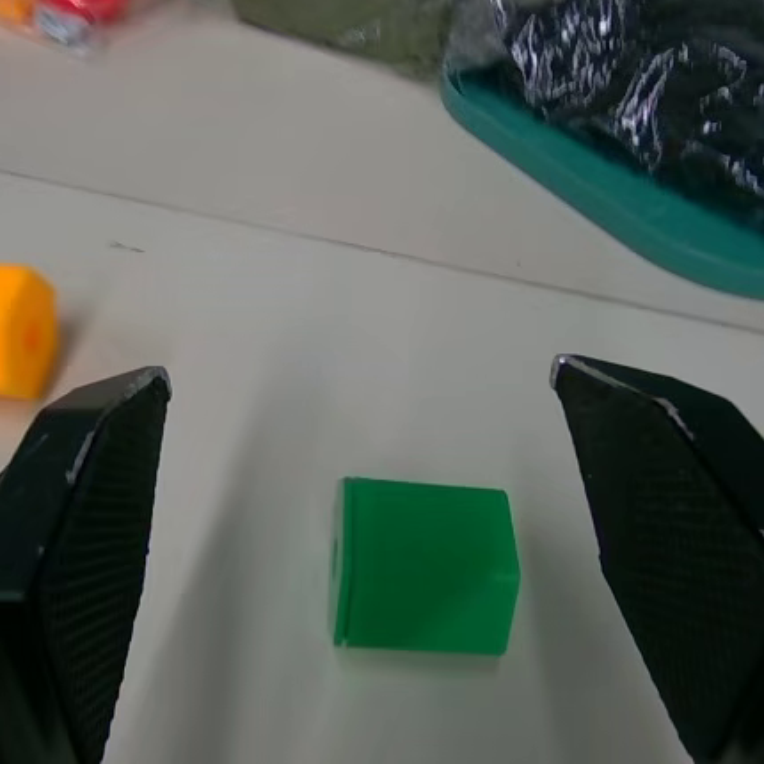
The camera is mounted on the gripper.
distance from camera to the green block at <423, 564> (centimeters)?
Maybe 12.3 cm.
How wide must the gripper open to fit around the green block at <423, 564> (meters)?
The green block at <423, 564>: about 0.033 m.
